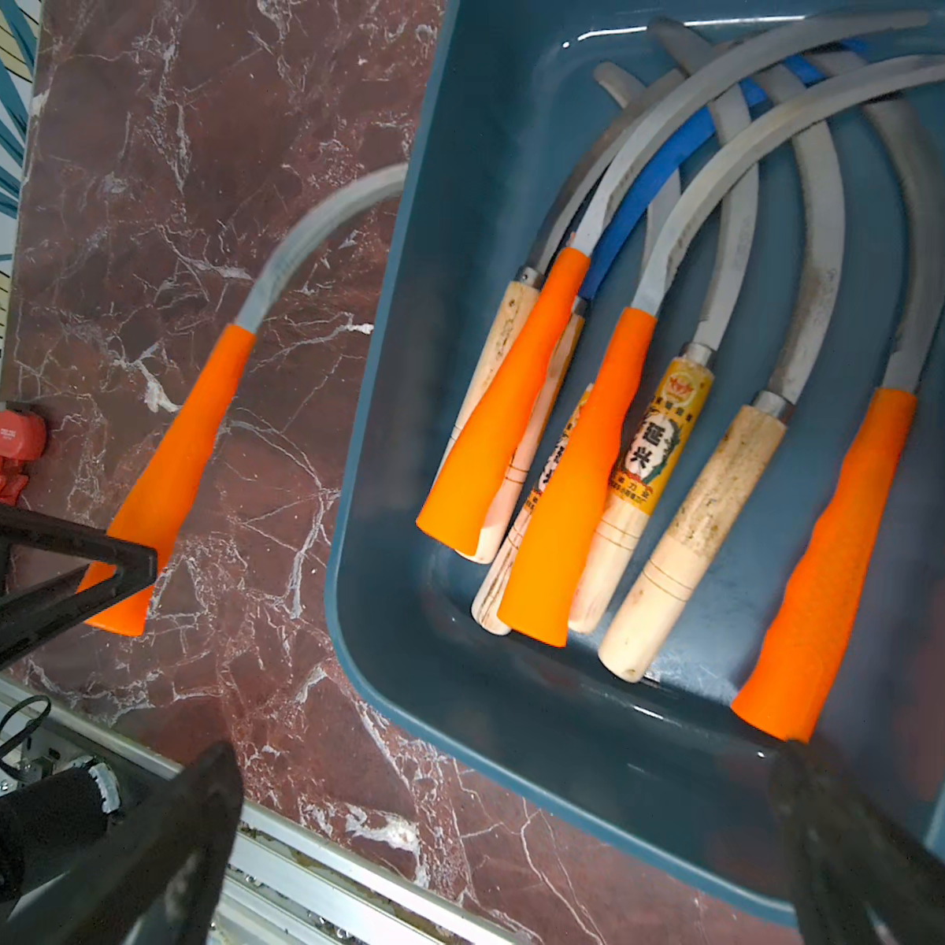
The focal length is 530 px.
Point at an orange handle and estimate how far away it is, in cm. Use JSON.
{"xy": [785, 694], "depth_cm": 22.3}
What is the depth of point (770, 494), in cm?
24.4
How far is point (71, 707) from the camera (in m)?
0.441
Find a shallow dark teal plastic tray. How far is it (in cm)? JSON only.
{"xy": [643, 759], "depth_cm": 23.6}
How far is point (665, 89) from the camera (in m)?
0.263
